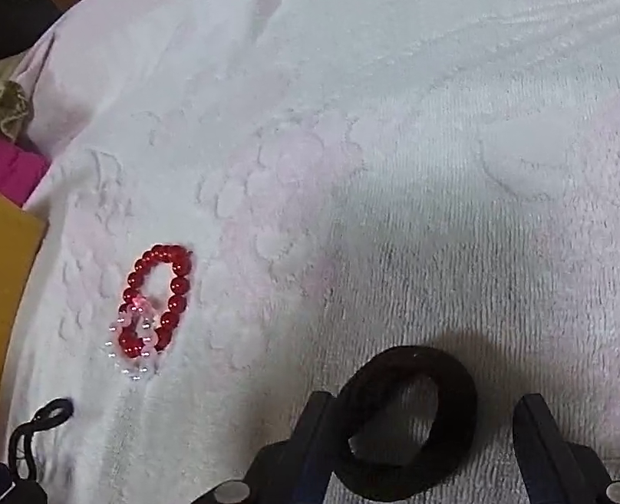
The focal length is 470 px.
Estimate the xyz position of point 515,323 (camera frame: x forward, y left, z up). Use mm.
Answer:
(127, -59, -21)

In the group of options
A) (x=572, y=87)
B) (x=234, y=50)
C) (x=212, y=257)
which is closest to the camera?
(x=572, y=87)

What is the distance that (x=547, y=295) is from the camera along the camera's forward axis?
0.409 ft

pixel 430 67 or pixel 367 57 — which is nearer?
pixel 430 67

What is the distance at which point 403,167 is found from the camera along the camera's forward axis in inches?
6.96

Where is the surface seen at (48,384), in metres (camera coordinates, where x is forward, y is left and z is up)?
(0.259, 0.171, -0.078)

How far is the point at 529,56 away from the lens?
0.558 feet

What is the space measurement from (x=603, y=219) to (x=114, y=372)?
0.233 m

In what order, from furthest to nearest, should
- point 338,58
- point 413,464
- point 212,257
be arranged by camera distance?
point 338,58
point 212,257
point 413,464

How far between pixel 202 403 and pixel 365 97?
15.1cm

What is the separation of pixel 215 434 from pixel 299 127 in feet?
0.468

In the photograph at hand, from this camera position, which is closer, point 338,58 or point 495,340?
point 495,340

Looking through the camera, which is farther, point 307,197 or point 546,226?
point 307,197

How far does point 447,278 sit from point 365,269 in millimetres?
31

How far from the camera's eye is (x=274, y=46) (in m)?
0.298

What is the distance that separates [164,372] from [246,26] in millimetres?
266

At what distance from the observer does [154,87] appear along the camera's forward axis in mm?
401

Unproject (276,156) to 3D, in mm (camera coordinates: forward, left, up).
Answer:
(224, 17, 46)

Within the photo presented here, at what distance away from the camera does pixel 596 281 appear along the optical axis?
11.8 centimetres

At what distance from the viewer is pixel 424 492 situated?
0.386ft

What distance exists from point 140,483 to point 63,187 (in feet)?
0.964

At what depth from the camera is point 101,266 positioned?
281 millimetres

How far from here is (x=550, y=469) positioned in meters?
0.076
